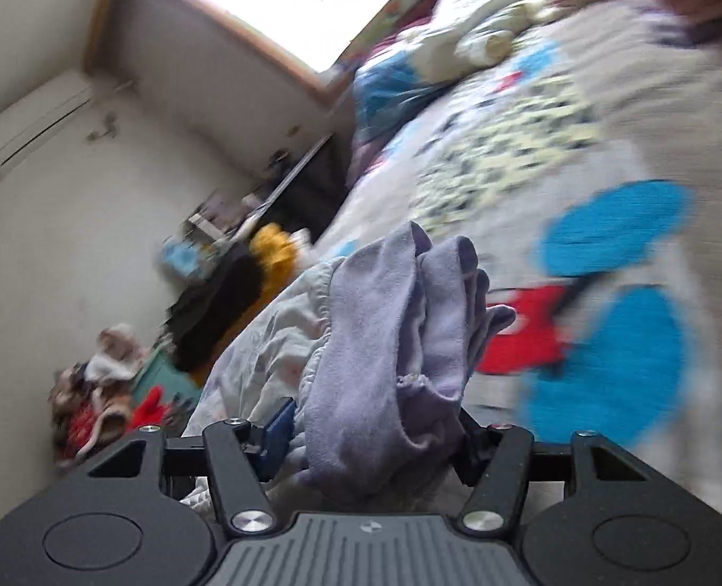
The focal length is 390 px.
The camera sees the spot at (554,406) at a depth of 0.168 meters.
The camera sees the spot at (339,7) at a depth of 1.532 meters.
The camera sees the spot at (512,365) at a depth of 0.210 meters.
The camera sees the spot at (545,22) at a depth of 0.722 meters.
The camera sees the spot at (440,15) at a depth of 1.086 meters.
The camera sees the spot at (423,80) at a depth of 1.124 meters.
